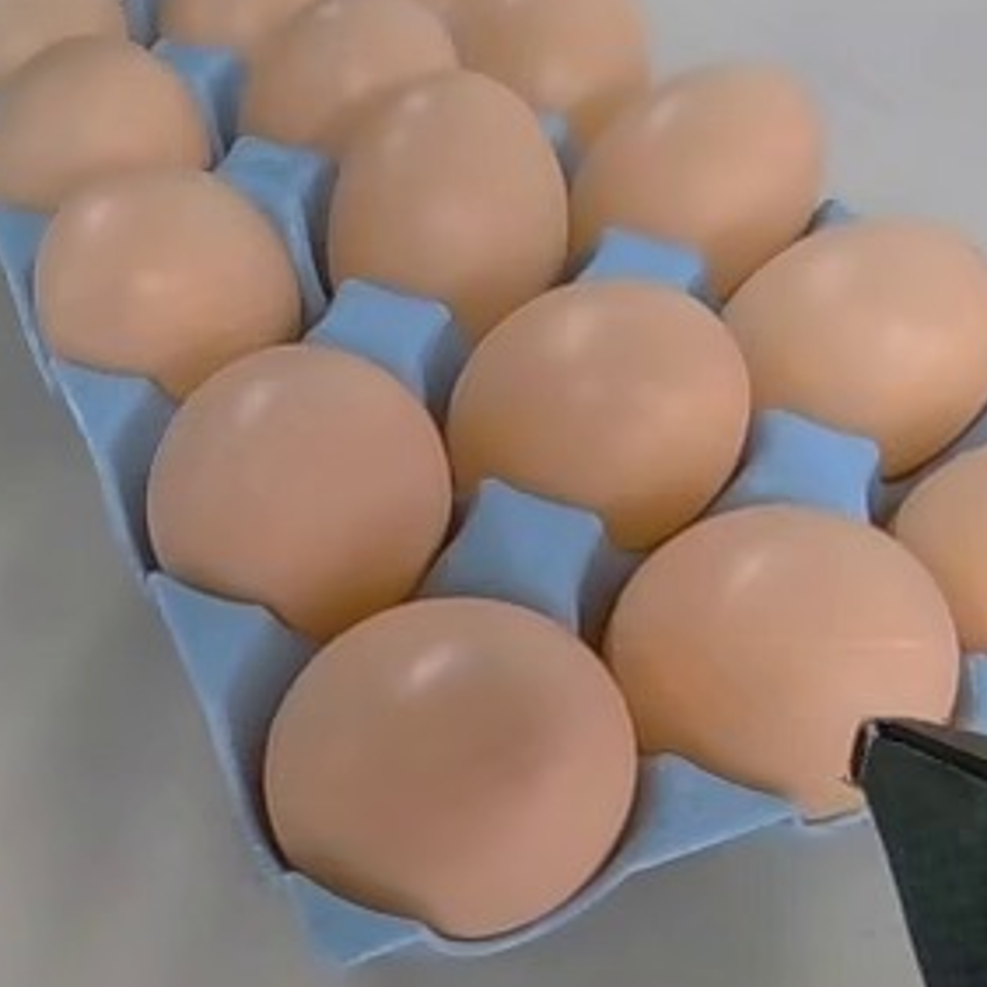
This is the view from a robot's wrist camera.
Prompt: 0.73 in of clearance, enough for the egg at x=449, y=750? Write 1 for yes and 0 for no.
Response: 0

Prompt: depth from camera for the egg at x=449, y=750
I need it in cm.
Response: 15.5

